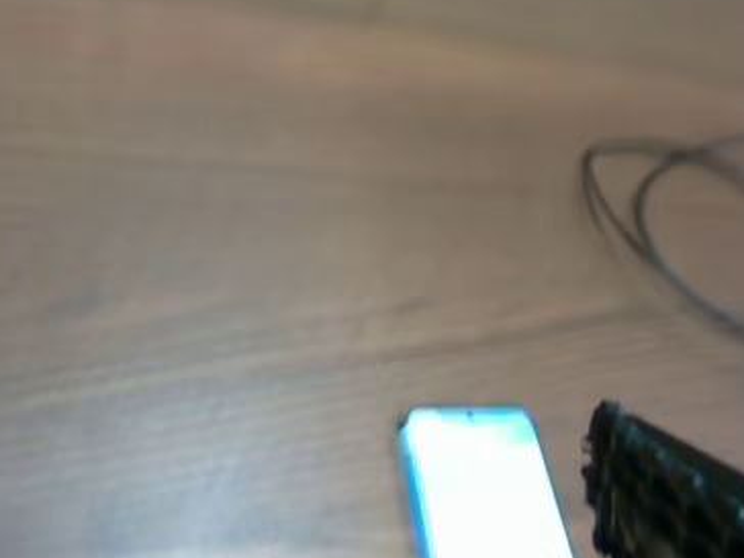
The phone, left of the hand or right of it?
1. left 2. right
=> 2
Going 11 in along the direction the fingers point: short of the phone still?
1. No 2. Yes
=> 1
